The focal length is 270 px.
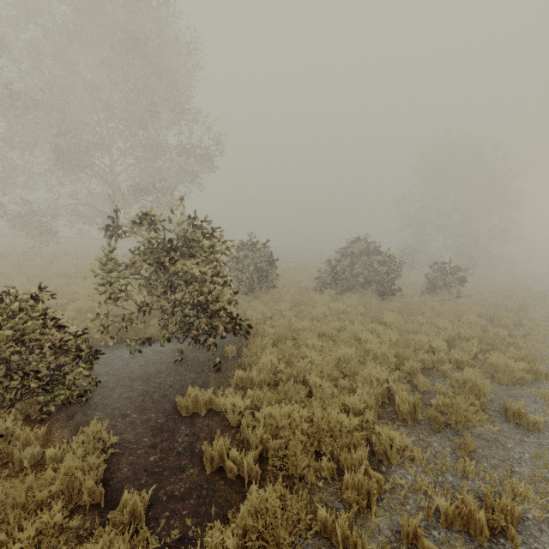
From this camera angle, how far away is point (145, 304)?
6.01 meters

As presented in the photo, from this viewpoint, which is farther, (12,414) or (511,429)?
(511,429)

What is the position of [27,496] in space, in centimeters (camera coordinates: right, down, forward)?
(-263, 236, 292)

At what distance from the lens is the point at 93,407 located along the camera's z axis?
4.89m

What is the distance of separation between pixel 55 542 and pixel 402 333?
947 cm

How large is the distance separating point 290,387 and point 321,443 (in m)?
1.34

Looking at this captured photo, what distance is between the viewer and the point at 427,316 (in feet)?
38.7

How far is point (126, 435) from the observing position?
170 inches

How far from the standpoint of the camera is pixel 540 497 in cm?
359

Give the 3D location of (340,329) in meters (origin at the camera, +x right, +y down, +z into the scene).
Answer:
(2.40, 2.00, 9.91)

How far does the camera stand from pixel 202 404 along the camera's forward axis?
4902 mm

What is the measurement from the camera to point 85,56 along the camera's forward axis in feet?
56.5

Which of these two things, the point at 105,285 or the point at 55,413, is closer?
the point at 55,413

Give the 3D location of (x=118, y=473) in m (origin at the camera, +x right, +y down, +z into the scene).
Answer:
(-2.07, 2.64, 3.65)

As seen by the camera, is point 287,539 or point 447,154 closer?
point 287,539

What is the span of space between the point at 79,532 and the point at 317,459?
9.77 feet

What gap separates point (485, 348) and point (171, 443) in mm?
8953

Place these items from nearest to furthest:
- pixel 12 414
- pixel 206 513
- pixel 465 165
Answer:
pixel 206 513
pixel 12 414
pixel 465 165

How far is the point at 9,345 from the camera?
3.64 metres

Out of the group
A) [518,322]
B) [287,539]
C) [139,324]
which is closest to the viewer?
[287,539]

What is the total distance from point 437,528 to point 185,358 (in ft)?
18.6
